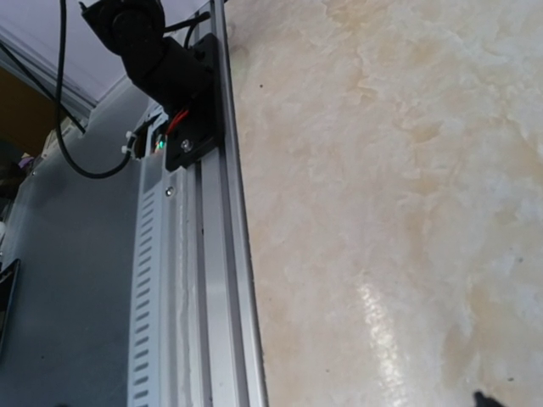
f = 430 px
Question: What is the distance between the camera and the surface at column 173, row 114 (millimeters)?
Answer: 444

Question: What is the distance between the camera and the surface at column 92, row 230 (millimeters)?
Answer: 479

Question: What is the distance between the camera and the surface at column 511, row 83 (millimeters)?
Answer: 229

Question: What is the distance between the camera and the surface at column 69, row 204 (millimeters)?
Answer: 562

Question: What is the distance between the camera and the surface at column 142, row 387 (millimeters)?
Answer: 303

